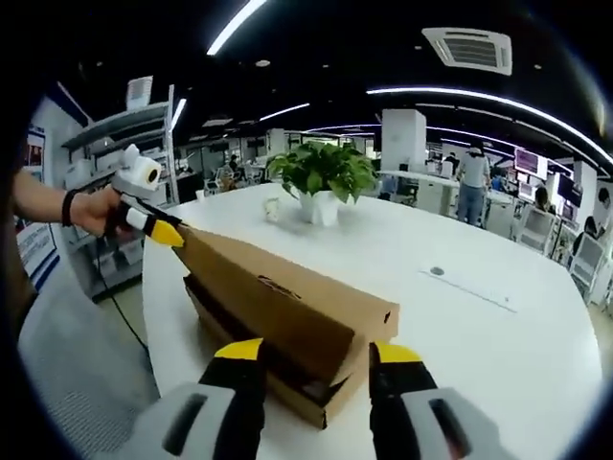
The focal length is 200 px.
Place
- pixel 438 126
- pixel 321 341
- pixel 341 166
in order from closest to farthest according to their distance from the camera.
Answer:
pixel 321 341 < pixel 341 166 < pixel 438 126

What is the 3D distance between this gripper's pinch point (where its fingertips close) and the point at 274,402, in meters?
0.159

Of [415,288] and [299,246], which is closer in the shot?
[415,288]

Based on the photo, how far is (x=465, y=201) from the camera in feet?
6.861

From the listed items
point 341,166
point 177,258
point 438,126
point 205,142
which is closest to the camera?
point 177,258

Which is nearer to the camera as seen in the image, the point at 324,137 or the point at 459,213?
the point at 459,213

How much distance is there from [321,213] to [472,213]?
8.143 ft

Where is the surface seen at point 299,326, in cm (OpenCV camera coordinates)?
(-1.0, 4.6, 11.2)

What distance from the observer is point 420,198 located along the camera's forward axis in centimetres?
282.4

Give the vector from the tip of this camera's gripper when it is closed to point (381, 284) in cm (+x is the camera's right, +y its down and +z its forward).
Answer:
(12.9, 2.2, 28.2)

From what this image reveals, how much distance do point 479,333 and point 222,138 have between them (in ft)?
24.101

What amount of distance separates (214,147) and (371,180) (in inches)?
266.15

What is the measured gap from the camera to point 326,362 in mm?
101

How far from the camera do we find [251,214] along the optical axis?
88.8cm

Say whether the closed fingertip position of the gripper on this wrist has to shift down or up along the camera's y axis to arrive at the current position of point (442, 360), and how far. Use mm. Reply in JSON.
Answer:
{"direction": "down", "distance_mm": 114}

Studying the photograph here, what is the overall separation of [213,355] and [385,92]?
479.9cm

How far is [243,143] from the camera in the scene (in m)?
5.849

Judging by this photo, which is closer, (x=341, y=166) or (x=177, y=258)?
(x=177, y=258)

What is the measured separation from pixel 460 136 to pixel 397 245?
680.7 cm

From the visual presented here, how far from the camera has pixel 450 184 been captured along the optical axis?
8.007 feet

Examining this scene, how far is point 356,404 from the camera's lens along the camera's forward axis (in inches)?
7.31

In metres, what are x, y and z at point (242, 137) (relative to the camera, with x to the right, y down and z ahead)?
(-2.475, -3.734, 5.748)

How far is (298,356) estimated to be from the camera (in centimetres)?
11.2

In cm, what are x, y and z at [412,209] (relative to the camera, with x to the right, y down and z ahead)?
(50.9, -20.4, 96.8)

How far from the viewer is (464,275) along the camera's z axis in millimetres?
417

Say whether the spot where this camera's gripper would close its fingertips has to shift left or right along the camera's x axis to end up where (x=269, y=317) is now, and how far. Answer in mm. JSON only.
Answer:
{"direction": "left", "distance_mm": 42}

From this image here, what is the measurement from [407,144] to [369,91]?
178.3 centimetres
